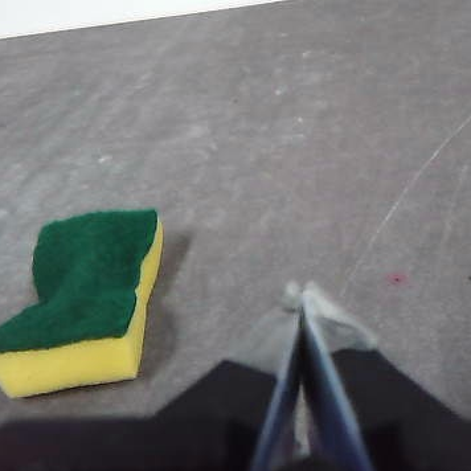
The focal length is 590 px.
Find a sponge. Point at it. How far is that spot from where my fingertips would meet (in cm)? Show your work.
Where the fingertips would meet: at (302, 303), depth ~ 13.4 cm
Sponge: at (97, 259), depth ~ 30.4 cm
Forward = object depth - fingertip depth = 30.4 - 13.4 = 17.0 cm
Right of the fingertips ~ -10.4 cm
Down from the fingertips ~ 1.0 cm
Total distance = sqrt(forward**2 + right**2 + down**2) = sqrt(17.0**2 + (-10.4)**2 + 1.0**2) = 20.0 cm
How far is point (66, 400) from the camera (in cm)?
27.7
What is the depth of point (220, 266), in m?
0.339
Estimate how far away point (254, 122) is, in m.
0.486
